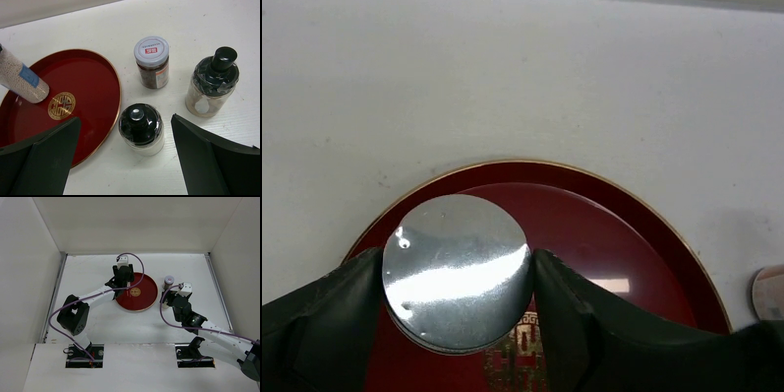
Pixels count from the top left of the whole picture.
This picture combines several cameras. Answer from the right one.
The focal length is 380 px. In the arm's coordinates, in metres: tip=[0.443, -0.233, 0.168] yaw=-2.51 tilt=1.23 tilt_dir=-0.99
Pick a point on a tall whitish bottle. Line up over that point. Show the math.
Tall whitish bottle: at (456, 268)
Spot straight below the gripper: (457, 257)
Error right in the image ~ -0.003 m
Error up in the image ~ -0.007 m
Image right, in the arm's axes = (cos(yaw), sin(yaw)) = (cos(-2.51), sin(-2.51)) = (-0.807, -0.590)
Image up, in the arm's axes = (-sin(yaw), cos(yaw)) = (0.590, -0.807)
Move = error right * image right + error up * image up = -0.003 * (-0.807, -0.590) + (-0.007) * (0.590, -0.807) = (-0.002, 0.007) m
New position = tip + move = (0.443, -0.233) + (-0.002, 0.007) = (0.441, -0.226) m
Length of the move = sqrt((-0.002)**2 + 0.007**2) = 0.007 m
Already lined up (within 0.02 m)? 0.007 < 0.02, so yes
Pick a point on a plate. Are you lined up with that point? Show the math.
Plate: at (625, 259)
Spot straight below the gripper: (457, 257)
Error right in the image ~ 0.152 m
Error up in the image ~ 0.037 m
Image right, in the arm's axes = (cos(yaw), sin(yaw)) = (cos(-2.51), sin(-2.51)) = (-0.807, -0.590)
Image up, in the arm's axes = (-sin(yaw), cos(yaw)) = (0.590, -0.807)
Move = error right * image right + error up * image up = 0.152 * (-0.807, -0.590) + 0.037 * (0.590, -0.807) = (-0.101, -0.120) m
New position = tip + move = (0.443, -0.233) + (-0.101, -0.120) = (0.342, -0.353) m
Length of the move = sqrt((-0.101)**2 + (-0.120)**2) = 0.157 m
Lined up (within 0.02 m)? 0.157 >= 0.02, so no
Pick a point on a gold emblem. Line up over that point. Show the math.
Gold emblem: at (517, 372)
Spot straight below the gripper: (457, 257)
Error right in the image ~ 0.059 m
Error up in the image ~ -0.048 m
Image right, in the arm's axes = (cos(yaw), sin(yaw)) = (cos(-2.51), sin(-2.51)) = (-0.807, -0.590)
Image up, in the arm's axes = (-sin(yaw), cos(yaw)) = (0.590, -0.807)
Move = error right * image right + error up * image up = 0.059 * (-0.807, -0.590) + (-0.048) * (0.590, -0.807) = (-0.076, 0.004) m
New position = tip + move = (0.443, -0.233) + (-0.076, 0.004) = (0.367, -0.229) m
Length of the move = sqrt((-0.076)**2 + 0.004**2) = 0.076 m
Already lined up (within 0.02 m)? 0.076 >= 0.02, so no
